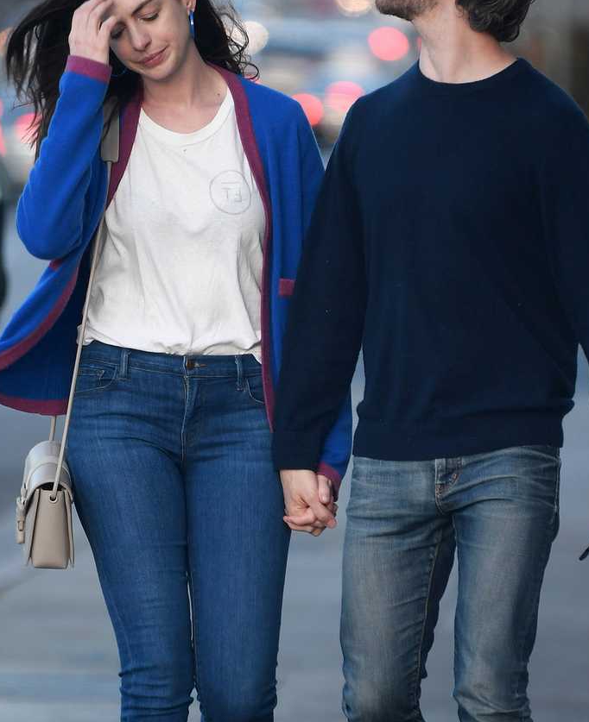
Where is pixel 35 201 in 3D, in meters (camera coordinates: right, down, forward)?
(-0.47, -0.29, 8.55)

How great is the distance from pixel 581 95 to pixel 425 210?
5087 centimetres

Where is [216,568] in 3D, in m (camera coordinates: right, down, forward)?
(-0.14, 0.38, 8.76)

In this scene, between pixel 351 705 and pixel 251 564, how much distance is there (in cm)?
33

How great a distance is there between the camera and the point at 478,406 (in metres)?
8.40

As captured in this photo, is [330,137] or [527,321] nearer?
[527,321]

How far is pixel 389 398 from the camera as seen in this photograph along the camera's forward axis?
855 centimetres

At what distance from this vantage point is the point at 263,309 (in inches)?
350

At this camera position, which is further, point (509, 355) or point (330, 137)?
point (330, 137)

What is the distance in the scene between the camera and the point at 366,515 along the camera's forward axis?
28.2 ft

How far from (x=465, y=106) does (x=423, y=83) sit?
134 mm

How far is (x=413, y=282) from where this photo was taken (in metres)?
8.48

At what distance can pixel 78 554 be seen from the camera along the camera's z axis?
19953 millimetres

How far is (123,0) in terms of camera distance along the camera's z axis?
28.6ft

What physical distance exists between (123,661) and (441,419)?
0.80 meters

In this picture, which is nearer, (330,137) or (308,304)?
(308,304)

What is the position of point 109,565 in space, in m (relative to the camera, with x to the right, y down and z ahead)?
(-0.34, 0.38, 8.71)

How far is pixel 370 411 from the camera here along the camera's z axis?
868 cm

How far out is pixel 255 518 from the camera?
28.9 feet

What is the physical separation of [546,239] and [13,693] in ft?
21.2

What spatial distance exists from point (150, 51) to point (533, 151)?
2.63 ft
